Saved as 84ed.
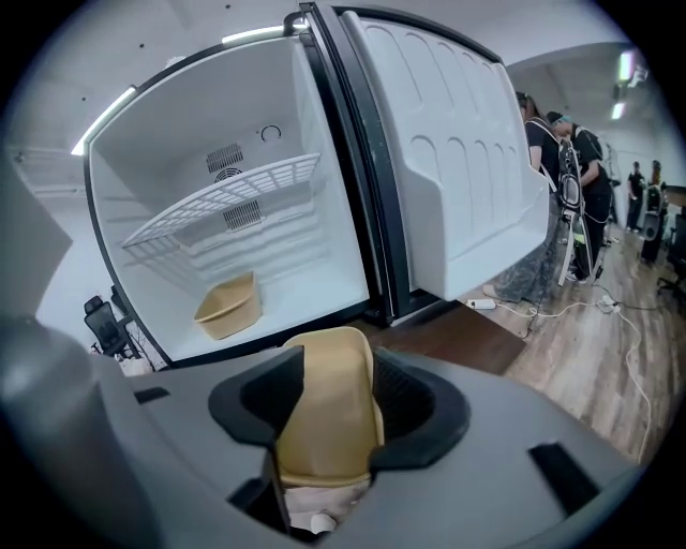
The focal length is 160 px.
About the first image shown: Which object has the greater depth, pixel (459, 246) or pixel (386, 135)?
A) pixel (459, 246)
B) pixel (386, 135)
A
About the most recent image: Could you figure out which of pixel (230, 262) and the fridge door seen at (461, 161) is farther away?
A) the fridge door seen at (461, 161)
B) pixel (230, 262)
B
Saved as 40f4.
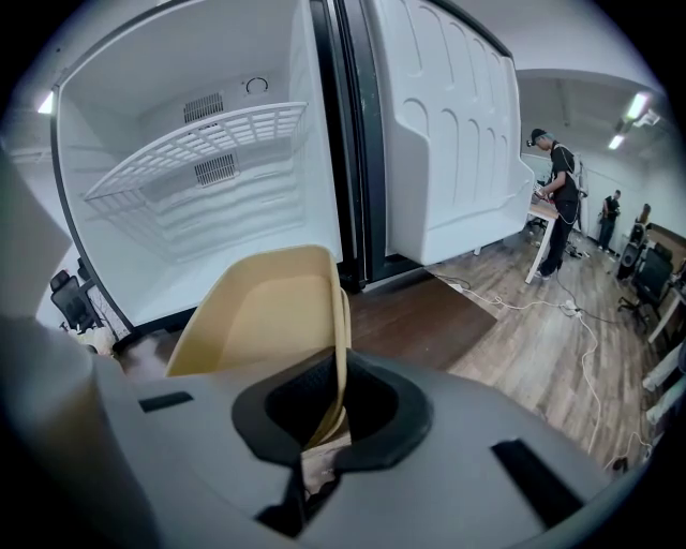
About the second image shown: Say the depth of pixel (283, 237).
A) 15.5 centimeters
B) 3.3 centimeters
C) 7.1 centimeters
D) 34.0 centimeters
D
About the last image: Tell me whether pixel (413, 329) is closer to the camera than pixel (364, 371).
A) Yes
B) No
B
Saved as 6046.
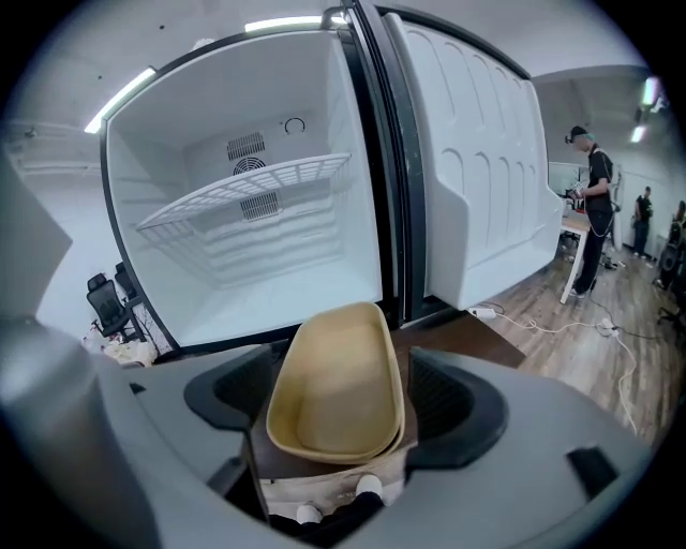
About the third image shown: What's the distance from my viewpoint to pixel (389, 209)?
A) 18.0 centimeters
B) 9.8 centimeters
A
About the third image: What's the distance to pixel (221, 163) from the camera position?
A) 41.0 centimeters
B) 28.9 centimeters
B
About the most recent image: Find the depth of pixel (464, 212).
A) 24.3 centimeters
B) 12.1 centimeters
B
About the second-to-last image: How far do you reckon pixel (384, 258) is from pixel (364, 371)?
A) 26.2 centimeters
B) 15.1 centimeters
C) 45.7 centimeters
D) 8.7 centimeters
B
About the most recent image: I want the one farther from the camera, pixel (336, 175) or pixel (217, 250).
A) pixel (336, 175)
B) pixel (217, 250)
B
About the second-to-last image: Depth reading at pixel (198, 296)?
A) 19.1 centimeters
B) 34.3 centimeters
A
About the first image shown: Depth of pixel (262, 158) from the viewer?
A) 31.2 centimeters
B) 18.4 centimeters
A
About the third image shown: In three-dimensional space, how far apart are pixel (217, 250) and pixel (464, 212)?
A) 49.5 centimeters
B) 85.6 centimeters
A
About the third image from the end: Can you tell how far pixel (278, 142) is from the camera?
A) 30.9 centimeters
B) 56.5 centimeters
A
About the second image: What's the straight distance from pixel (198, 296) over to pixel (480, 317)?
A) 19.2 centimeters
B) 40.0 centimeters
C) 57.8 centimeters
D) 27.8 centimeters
B
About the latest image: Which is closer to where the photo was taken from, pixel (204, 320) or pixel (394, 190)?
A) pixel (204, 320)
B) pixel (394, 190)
B
